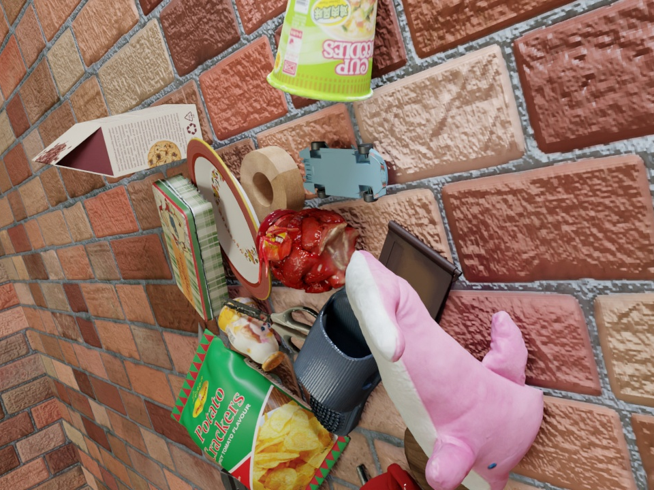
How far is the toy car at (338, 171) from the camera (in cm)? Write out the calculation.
Opposite edges: (304, 170), (388, 173)
True size ≈ 8.5 cm
Apparent size = √((388 − 304)² + (173 − 170)²) = 84 px
Focal length ≈ 630 px
Depth = focal length × true size / apparent size = 630 × 8.5 / 84 = 63.8 cm
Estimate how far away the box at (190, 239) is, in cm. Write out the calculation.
Opposite edges: (177, 175), (209, 320)
True size ≈ 21.8 cm
Apparent size = √((209 − 177)² + (320 − 175)²) = 148 px
Depth = focal length × true size / apparent size = 630 × 21.8 / 148 = 92.8 cm
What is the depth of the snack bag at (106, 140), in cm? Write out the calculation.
Opposite edges: (32, 160), (198, 123)
True size ≈ 23.2 cm
Apparent size = √((198 − 32)² + (160 − 123)²) = 170 px
Depth = focal length × true size / apparent size = 630 × 23.2 / 170 = 86.0 cm
